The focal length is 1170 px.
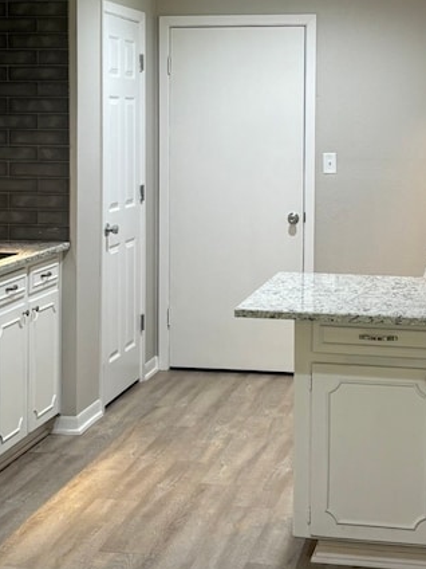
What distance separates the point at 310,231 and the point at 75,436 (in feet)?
6.36

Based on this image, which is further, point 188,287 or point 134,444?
point 188,287

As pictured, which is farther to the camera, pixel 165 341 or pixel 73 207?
pixel 165 341

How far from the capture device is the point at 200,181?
684cm

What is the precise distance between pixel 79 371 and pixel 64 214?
0.75 metres

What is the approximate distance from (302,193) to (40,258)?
202 cm

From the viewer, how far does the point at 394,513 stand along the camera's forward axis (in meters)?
3.90

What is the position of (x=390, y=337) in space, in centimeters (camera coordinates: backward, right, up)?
(-383, 58, -17)

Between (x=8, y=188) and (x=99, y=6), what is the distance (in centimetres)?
101

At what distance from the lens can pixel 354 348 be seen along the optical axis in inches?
152

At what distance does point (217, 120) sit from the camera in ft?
22.3

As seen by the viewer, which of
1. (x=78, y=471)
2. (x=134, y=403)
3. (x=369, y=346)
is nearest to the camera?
(x=369, y=346)

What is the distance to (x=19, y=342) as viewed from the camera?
504cm

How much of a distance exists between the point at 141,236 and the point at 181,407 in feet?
3.41

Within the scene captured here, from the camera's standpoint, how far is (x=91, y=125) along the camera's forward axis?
223 inches

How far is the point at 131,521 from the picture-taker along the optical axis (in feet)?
14.7

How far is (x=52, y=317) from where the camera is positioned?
5411 mm

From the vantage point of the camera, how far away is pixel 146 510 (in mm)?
4602

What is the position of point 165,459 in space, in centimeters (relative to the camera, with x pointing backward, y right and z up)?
(-527, -21, -77)

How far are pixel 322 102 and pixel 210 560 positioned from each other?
3.27 m

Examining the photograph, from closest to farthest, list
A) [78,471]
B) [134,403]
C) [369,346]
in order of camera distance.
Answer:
[369,346], [78,471], [134,403]

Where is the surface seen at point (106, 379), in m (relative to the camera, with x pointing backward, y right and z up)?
(-6.07, -0.55, -0.48)

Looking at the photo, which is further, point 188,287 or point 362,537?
point 188,287
